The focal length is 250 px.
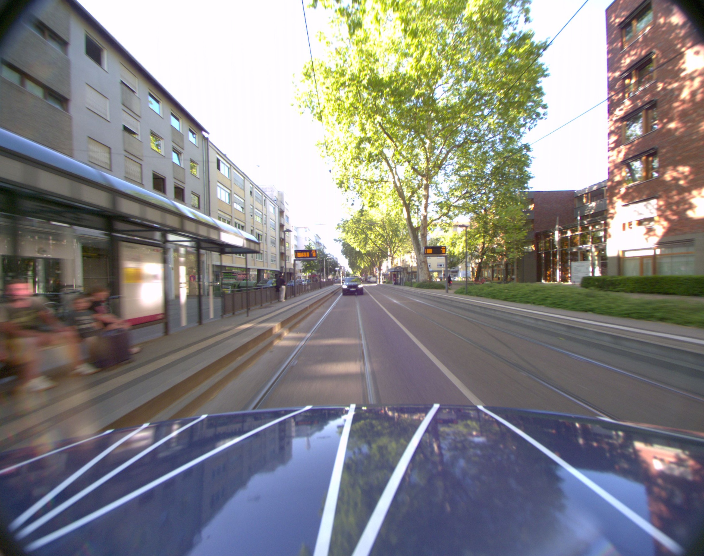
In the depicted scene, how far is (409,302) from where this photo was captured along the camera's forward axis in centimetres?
1615

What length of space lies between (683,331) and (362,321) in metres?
8.13

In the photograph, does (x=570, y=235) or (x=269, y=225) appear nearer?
(x=570, y=235)

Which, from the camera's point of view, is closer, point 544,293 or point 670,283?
point 544,293

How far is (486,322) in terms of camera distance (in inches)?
338

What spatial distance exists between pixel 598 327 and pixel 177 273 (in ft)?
35.4

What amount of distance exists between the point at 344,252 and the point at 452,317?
65868 mm

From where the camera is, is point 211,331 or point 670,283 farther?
point 670,283

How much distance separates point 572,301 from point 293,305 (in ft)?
38.4

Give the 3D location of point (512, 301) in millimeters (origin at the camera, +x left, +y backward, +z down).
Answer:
(-7472, -11626, 973)

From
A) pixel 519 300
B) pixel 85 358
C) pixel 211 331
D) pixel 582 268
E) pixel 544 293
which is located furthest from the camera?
pixel 582 268

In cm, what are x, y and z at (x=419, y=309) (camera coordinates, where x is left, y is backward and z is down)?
(-337, -1255, 145)

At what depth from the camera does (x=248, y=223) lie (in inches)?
1237

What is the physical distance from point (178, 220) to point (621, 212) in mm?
25948

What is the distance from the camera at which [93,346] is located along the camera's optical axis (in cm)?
343

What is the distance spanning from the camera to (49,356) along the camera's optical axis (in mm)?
3039

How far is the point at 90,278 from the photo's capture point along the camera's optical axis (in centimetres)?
1712

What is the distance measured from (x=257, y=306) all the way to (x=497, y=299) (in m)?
11.9

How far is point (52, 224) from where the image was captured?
10.5ft

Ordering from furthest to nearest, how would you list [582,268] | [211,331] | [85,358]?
[582,268], [211,331], [85,358]

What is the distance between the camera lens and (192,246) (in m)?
5.80

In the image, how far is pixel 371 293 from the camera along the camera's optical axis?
25.8 metres

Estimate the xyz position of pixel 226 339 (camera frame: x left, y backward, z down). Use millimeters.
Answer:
(2979, -5804, 1374)
